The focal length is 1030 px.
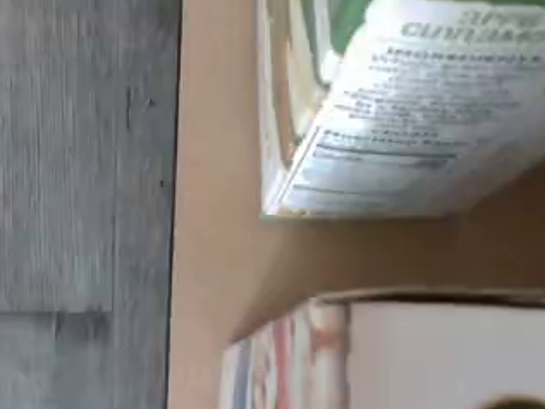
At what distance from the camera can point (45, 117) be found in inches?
16.76

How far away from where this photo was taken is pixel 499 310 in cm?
13.6

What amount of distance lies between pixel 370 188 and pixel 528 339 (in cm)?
14.9

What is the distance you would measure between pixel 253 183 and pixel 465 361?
21.4 cm

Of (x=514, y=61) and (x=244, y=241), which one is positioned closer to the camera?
(x=514, y=61)

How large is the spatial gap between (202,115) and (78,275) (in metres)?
0.104

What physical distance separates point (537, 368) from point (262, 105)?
0.200 metres

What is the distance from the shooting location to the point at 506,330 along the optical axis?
0.135 metres

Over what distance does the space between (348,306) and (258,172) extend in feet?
0.695

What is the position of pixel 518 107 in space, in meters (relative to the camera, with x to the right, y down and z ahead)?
(0.047, -0.018, 0.201)

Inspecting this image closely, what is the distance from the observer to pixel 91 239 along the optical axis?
41.6 centimetres

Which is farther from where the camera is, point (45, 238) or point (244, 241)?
point (45, 238)

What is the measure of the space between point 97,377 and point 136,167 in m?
0.086

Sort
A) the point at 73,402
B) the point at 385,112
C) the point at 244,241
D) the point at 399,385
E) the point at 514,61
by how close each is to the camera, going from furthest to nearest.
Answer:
the point at 73,402 → the point at 244,241 → the point at 385,112 → the point at 514,61 → the point at 399,385

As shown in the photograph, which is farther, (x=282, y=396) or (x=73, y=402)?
(x=73, y=402)

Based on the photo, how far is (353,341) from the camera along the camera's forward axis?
133 mm

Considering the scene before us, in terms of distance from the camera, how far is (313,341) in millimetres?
137

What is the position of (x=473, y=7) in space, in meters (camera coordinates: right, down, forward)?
(0.028, -0.028, 0.149)

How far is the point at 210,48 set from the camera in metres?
0.351

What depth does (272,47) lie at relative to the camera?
0.266 meters

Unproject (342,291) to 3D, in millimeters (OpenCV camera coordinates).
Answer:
(23, 28, 338)

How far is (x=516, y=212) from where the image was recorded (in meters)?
0.346

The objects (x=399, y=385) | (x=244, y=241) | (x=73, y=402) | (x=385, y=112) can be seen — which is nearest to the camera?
(x=399, y=385)
